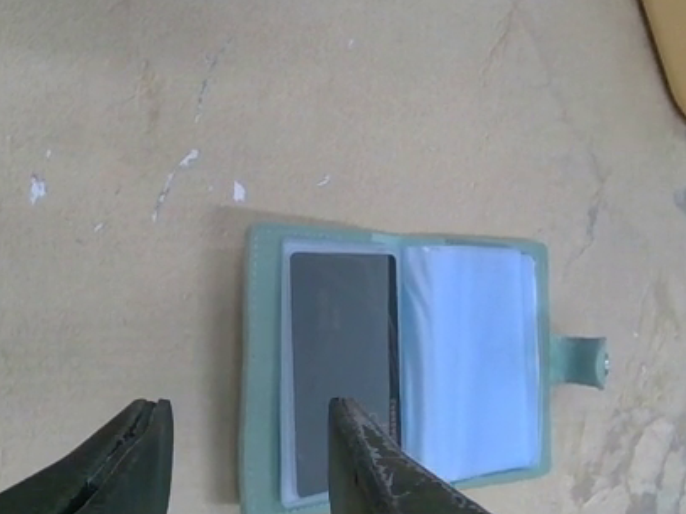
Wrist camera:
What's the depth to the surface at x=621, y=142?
38.0 cm.
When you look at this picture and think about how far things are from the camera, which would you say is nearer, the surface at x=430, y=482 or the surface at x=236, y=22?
The surface at x=430, y=482.
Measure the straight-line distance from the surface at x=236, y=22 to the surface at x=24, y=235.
11.1 cm.
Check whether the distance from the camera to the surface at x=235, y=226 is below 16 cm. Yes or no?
No.
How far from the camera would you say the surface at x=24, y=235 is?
22.3 cm.
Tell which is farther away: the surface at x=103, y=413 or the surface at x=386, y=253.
The surface at x=386, y=253.
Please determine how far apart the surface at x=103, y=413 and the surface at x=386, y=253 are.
12.1 cm.
